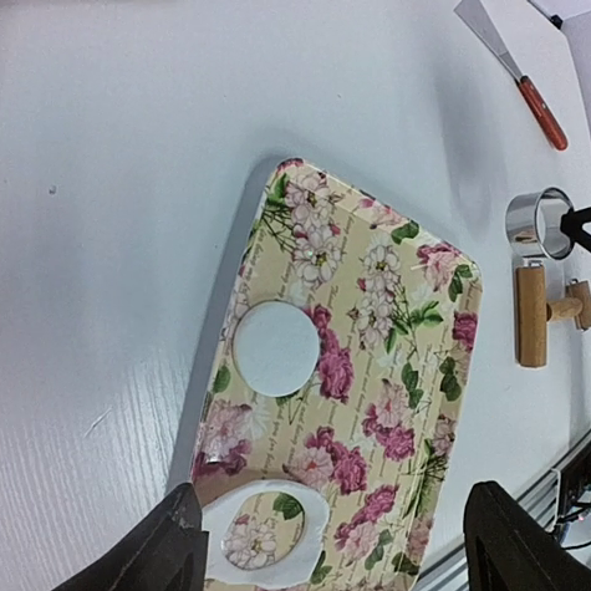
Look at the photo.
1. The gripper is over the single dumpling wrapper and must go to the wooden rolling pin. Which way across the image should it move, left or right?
Right.
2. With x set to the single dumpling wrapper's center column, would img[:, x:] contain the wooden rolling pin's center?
Yes.
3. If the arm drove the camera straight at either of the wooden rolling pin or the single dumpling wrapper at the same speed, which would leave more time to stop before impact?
The wooden rolling pin.
